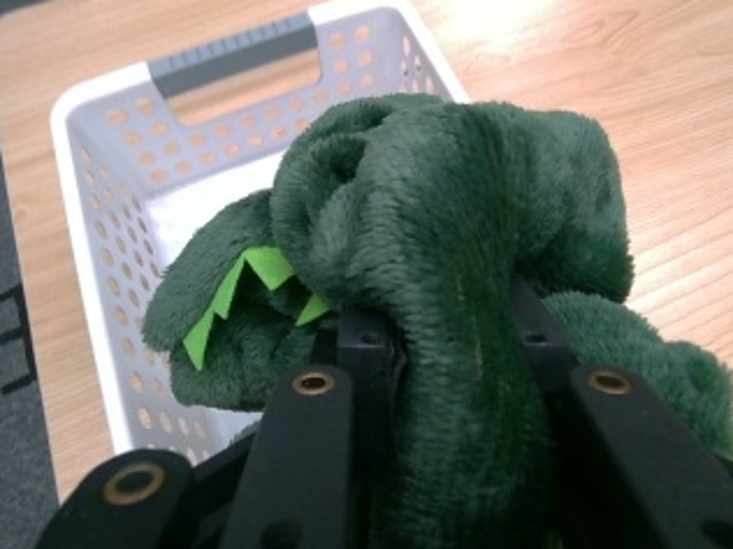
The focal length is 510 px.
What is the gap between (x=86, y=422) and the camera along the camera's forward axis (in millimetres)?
245

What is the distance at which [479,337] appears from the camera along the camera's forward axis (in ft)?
0.247

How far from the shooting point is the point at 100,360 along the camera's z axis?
0.579 feet

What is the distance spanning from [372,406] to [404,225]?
0.029m

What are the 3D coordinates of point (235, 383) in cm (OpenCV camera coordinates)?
(-3.3, 2.7, 12.6)

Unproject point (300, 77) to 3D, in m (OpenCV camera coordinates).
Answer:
(-0.040, -0.121, 0.310)

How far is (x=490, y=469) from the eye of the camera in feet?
0.220

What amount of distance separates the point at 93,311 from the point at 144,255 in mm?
74

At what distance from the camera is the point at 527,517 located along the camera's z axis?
0.068 metres

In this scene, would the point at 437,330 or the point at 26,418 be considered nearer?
the point at 437,330

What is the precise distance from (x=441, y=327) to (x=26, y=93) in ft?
1.202

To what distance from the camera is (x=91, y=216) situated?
21.0cm

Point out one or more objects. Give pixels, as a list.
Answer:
- dark green plush toy [444, 216]

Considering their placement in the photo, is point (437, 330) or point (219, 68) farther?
point (219, 68)

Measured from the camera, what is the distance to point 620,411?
0.064 meters

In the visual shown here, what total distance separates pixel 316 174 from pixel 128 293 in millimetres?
149

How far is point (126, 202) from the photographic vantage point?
258 mm

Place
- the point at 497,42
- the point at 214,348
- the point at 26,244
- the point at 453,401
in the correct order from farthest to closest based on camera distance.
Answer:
the point at 497,42, the point at 26,244, the point at 214,348, the point at 453,401
